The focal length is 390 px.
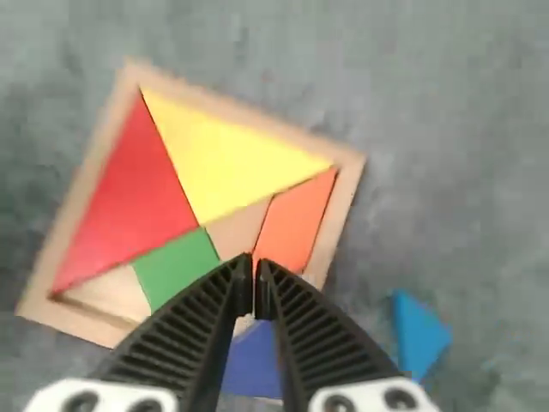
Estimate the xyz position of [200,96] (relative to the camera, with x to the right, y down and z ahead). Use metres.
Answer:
(-0.032, -0.047, 0.177)

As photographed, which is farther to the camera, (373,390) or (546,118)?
(546,118)

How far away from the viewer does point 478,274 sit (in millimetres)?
190

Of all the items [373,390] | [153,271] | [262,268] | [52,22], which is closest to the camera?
[373,390]

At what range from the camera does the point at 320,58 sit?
7.65 inches

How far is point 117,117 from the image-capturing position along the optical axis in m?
0.175

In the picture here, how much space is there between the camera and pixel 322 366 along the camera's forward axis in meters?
0.083

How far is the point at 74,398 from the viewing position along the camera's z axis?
72mm

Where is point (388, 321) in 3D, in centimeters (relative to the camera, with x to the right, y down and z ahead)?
(5.5, 5.6, 18.3)

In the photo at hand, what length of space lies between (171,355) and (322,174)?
0.114 meters

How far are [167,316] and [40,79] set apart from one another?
0.481ft

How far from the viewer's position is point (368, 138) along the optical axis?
7.54 inches

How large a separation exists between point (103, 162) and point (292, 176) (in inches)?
3.30

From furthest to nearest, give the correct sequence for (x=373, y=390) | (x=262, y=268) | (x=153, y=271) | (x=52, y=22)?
(x=52, y=22), (x=153, y=271), (x=262, y=268), (x=373, y=390)

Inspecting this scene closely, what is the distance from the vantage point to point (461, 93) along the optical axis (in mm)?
199

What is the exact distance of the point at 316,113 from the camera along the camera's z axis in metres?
0.191

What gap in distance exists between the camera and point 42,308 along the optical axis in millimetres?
163

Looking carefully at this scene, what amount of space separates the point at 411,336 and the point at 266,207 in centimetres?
8.8

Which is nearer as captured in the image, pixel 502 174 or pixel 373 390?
pixel 373 390

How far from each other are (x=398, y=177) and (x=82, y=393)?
0.160 m

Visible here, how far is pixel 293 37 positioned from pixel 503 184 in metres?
0.128

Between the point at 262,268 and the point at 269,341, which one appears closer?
the point at 262,268

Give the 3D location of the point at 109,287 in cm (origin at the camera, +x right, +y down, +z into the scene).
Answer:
(-6.8, 3.7, 16.7)
